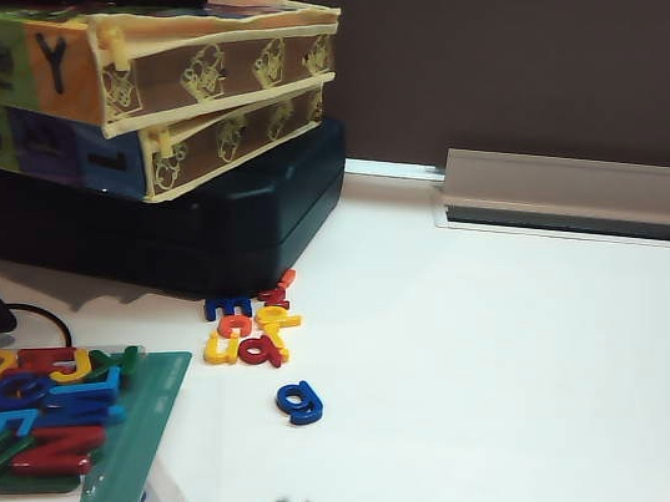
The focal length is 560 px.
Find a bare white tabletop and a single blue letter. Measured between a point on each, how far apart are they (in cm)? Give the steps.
Bare white tabletop: pixel (498, 412), depth ≈ 34.8 cm
Single blue letter: pixel (300, 401), depth ≈ 34.4 cm
Gap across the image ≈ 12.2 cm
Depth gap = 34.8 − 34.4 = 0.4 cm
Total distance = √(gap across the image² + depth gap²) = √(12.2² + 0.4²) = 12.2 cm
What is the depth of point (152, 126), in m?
0.352
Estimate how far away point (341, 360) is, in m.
0.384
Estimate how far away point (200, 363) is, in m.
0.371
